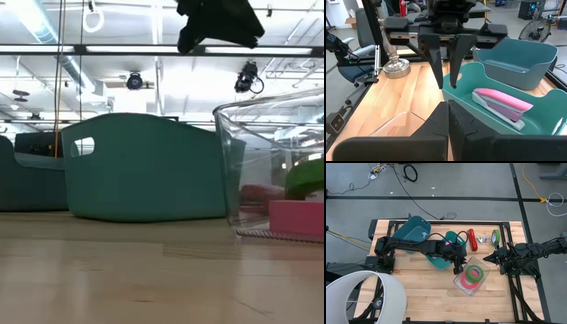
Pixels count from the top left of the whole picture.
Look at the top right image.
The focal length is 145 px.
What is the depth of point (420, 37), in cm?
20.0
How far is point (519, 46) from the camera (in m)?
0.597
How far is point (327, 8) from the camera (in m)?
4.712
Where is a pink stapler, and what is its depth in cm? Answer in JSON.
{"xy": [502, 103], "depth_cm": 39.2}
